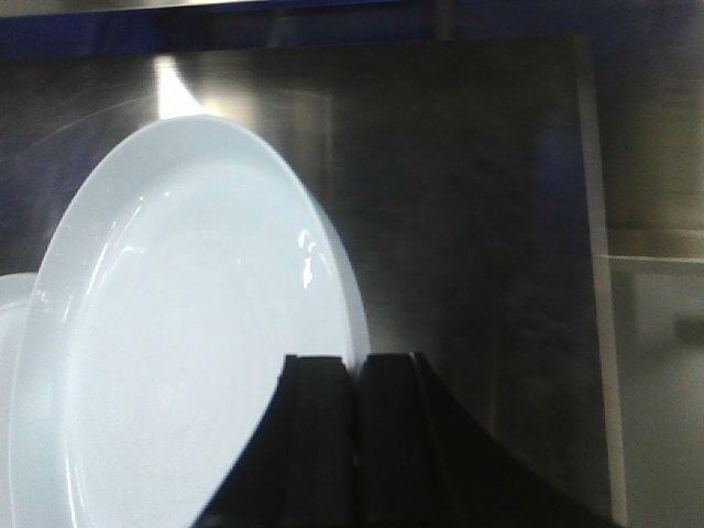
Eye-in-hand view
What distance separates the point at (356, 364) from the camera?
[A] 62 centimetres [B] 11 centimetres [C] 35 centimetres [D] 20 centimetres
B
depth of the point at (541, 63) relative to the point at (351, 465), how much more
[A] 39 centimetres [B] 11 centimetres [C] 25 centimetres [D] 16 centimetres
C
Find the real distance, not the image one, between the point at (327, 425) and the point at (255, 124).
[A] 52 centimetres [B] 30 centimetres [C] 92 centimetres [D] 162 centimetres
B
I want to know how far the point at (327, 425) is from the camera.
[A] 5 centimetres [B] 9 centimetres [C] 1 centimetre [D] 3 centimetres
B
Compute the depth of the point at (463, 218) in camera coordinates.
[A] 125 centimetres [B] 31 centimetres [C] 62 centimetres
B
